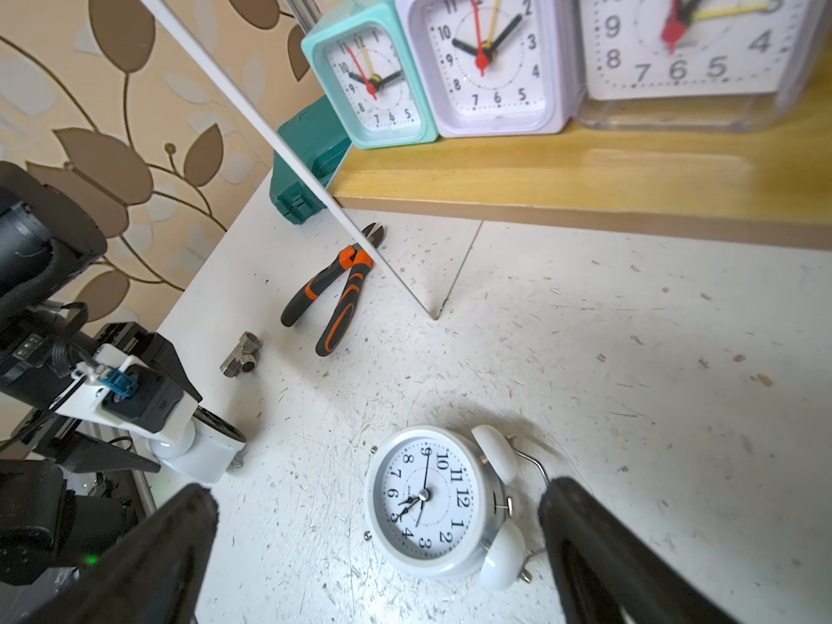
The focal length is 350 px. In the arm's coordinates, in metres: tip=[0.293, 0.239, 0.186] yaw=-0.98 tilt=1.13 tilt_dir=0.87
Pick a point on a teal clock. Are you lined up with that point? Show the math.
Teal clock: at (354, 46)
Where the gripper would land if lowered straight down: (500, 534)
Offset right in the picture ≈ 0.009 m (measured parallel to the ground, though from here the point appears left of the landing spot)
Offset up in the picture ≈ 0.170 m
Picture right, in the arm's axes = (cos(yaw), sin(yaw)) = (cos(-0.98), sin(-0.98)) = (0.557, -0.830)
Picture up, in the arm's axes = (-sin(yaw), cos(yaw)) = (0.830, 0.557)
Move = offset right × picture right + offset up × picture up = 0.009 × (0.557, -0.830) + 0.170 × (0.830, 0.557) = (0.146, 0.087) m
New position = tip + move = (0.293, 0.239) + (0.146, 0.087) = (0.439, 0.326) m
Distance to move = √(0.146² + 0.087²) = 0.170 m
Lined up (within 0.02 m)? 0.170 ≥ 0.02, so no
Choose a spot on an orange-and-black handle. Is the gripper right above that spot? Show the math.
Orange-and-black handle: at (361, 267)
Where the gripper would land if lowered straight down: (500, 534)
Offset right in the picture ≈ -0.111 m
Offset up in the picture ≈ 0.240 m
Picture right, in the arm's axes = (cos(yaw), sin(yaw)) = (cos(-0.98), sin(-0.98)) = (0.557, -0.830)
Picture up, in the arm's axes = (-sin(yaw), cos(yaw)) = (0.830, 0.557)
Move = offset right × picture right + offset up × picture up = -0.111 × (0.557, -0.830) + 0.240 × (0.830, 0.557) = (0.137, 0.226) m
New position = tip + move = (0.293, 0.239) + (0.137, 0.226) = (0.430, 0.465) m
Distance to move = √(0.137² + 0.226²) = 0.264 m
Lined up (within 0.02 m)? 0.264 ≥ 0.02, so no
